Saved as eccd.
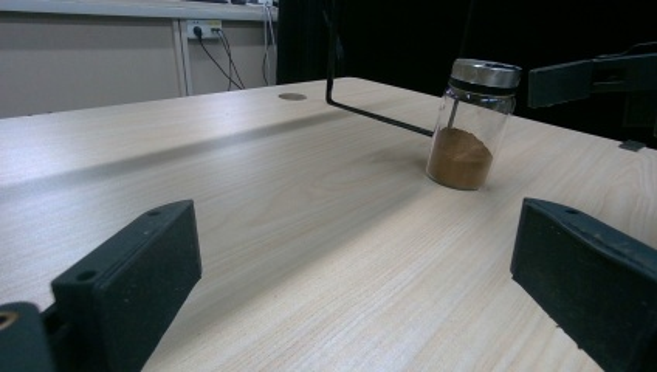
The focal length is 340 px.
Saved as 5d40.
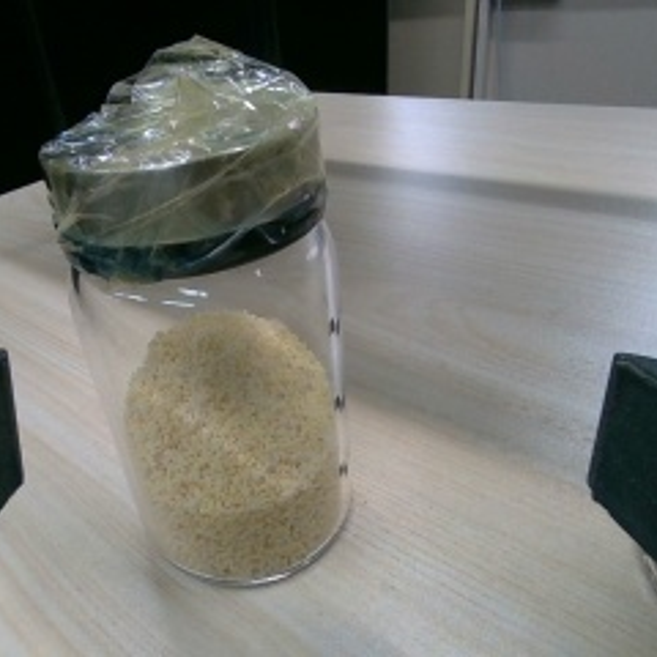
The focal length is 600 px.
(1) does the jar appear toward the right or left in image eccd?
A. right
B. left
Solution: A
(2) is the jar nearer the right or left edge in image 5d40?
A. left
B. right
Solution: A
